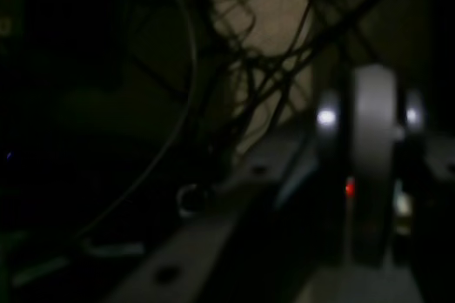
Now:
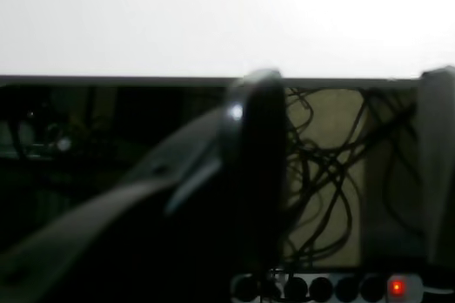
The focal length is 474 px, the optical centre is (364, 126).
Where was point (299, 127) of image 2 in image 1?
[241, 34]
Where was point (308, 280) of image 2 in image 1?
hidden
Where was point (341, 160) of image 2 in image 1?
[287, 67]
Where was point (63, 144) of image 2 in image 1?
out of view
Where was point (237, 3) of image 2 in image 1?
out of view
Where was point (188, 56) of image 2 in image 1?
out of view
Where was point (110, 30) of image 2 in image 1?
out of view
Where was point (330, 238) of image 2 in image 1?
hidden
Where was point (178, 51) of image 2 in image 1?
out of view
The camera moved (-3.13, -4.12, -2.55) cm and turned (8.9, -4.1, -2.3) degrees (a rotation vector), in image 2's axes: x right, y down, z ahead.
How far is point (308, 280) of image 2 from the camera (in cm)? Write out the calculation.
Match in image 1: hidden, so can't triangulate
Depth ~ 75.5 cm
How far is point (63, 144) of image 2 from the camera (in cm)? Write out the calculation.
Match in image 1: out of view, so can't triangulate
Depth ~ 58.1 cm
